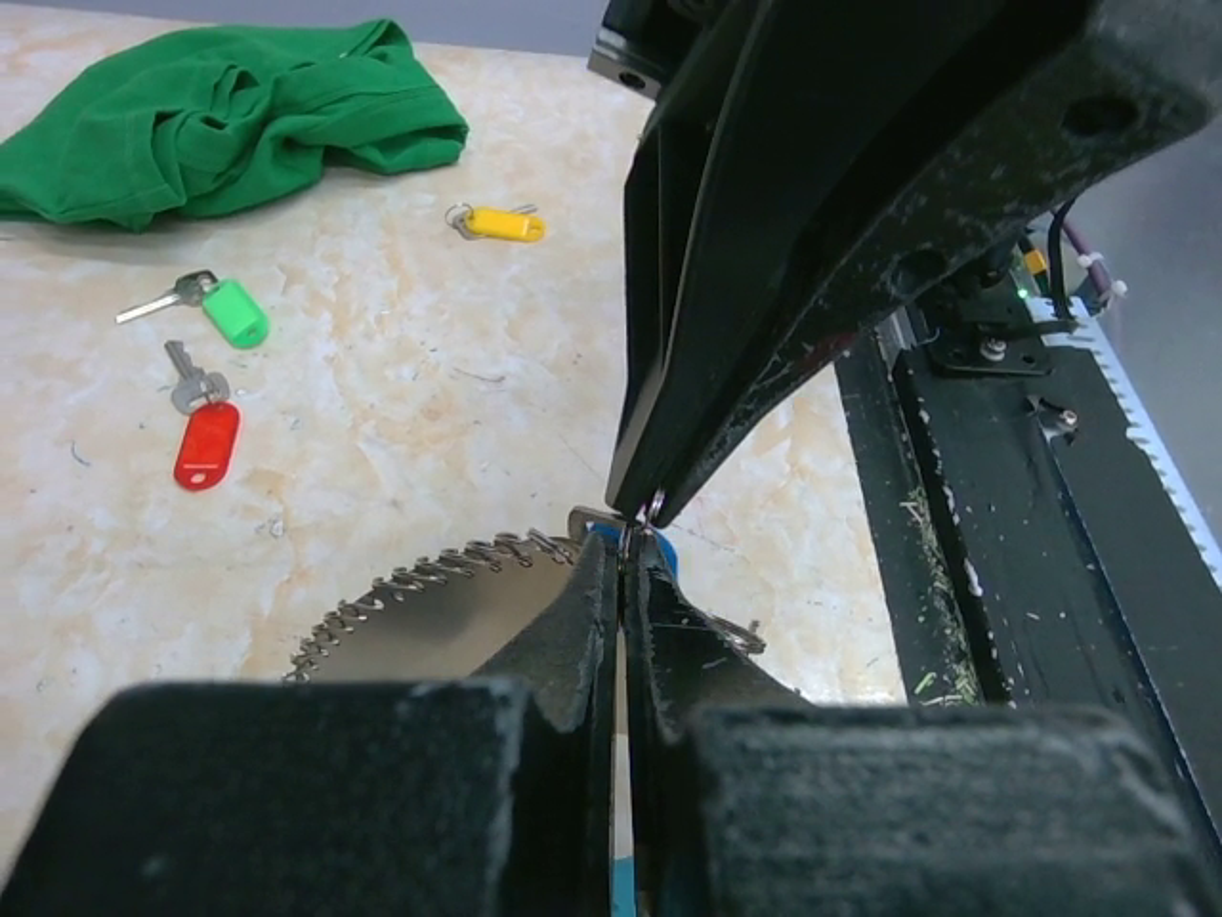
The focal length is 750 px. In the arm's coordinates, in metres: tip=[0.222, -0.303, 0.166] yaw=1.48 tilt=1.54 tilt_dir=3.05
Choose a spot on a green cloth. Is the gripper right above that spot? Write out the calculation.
Green cloth: pixel (201, 123)
Going straight down, the gripper lands at: (619, 773)
Gap right in the image ~ -0.229 m
Gap up in the image ~ 0.305 m
Image right, in the arm's axes = (cos(yaw), sin(yaw)) = (cos(1.48), sin(1.48)) = (0.091, 0.996)
Image up, in the arm's axes = (-sin(yaw), cos(yaw)) = (-0.996, 0.091)
Move = gap right * image right + gap up * image up = -0.229 * (0.091, 0.996) + 0.305 * (-0.996, 0.091) = (-0.325, -0.200) m
Target = tip + move = (0.222, -0.303) + (-0.325, -0.200) = (-0.103, -0.503) m
Distance to move = sqrt((-0.325)**2 + (-0.200)**2) = 0.382 m
Lined up (within 0.02 m)? 0.382 >= 0.02, so no
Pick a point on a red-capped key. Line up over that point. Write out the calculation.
Red-capped key: pixel (210, 438)
Going straight down, the gripper lands at: (619, 773)
Gap right in the image ~ -0.189 m
Gap up in the image ~ 0.139 m
Image right, in the arm's axes = (cos(yaw), sin(yaw)) = (cos(1.48), sin(1.48)) = (0.091, 0.996)
Image up, in the arm's axes = (-sin(yaw), cos(yaw)) = (-0.996, 0.091)
Move = gap right * image right + gap up * image up = -0.189 * (0.091, 0.996) + 0.139 * (-0.996, 0.091) = (-0.156, -0.176) m
Target = tip + move = (0.222, -0.303) + (-0.156, -0.176) = (0.066, -0.479) m
Distance to move = sqrt((-0.156)**2 + (-0.176)**2) = 0.235 m
Already lined up (within 0.02 m)? 0.235 >= 0.02, so no
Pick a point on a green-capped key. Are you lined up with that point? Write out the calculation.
Green-capped key: pixel (235, 314)
Going straight down, the gripper lands at: (619, 773)
Gap right in the image ~ -0.201 m
Gap up in the image ~ 0.216 m
Image right, in the arm's axes = (cos(yaw), sin(yaw)) = (cos(1.48), sin(1.48)) = (0.091, 0.996)
Image up, in the arm's axes = (-sin(yaw), cos(yaw)) = (-0.996, 0.091)
Move = gap right * image right + gap up * image up = -0.201 * (0.091, 0.996) + 0.216 * (-0.996, 0.091) = (-0.233, -0.181) m
Target = tip + move = (0.222, -0.303) + (-0.233, -0.181) = (-0.011, -0.484) m
Distance to move = sqrt((-0.233)**2 + (-0.181)**2) = 0.295 m
Lined up (within 0.02 m)? 0.295 >= 0.02, so no
